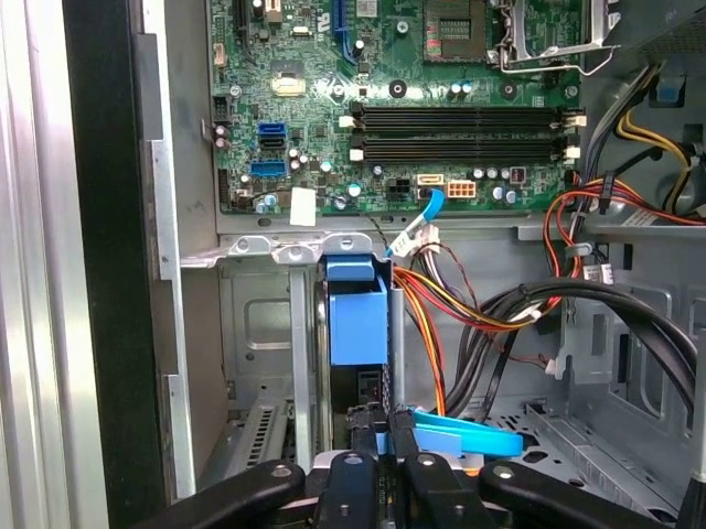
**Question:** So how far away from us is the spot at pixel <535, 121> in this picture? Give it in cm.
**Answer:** 29.8 centimetres.

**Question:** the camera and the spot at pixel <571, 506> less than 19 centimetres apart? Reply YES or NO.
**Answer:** YES.

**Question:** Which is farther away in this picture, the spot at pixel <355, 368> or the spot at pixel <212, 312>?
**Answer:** The spot at pixel <212, 312>.

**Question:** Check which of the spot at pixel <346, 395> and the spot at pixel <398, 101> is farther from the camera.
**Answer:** The spot at pixel <398, 101>.

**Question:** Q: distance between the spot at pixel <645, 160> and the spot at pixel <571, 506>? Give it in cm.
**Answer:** 31.4 centimetres.

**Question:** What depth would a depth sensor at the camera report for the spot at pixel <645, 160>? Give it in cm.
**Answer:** 32.2 centimetres.

